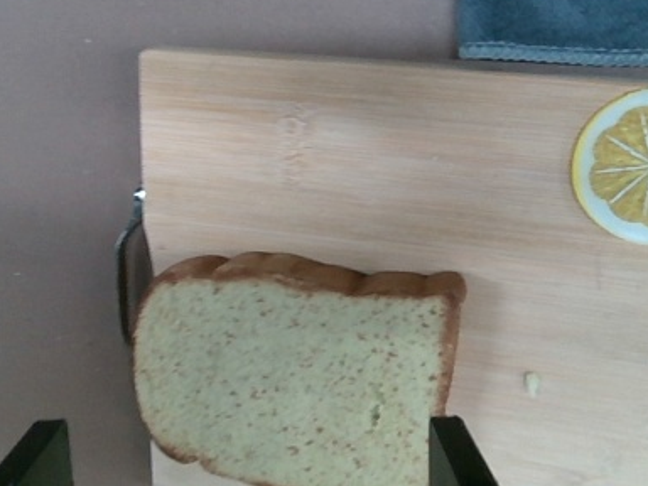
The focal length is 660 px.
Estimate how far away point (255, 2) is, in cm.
26.8
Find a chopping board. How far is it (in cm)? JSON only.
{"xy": [370, 166], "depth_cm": 26.4}
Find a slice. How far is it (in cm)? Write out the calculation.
Position in the image: (292, 372)
Endpoints: (134, 354), (446, 399)
Span in pixels = √((446 - 134)² + (399 - 354)²) = 315 px
True span ≈ 14.0 cm
Distance from the camera = focal length × true span / span in pixels = 660 × 14.0 / 315 = 29.3 cm
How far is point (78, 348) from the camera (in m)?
0.342
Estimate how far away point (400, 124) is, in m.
0.256
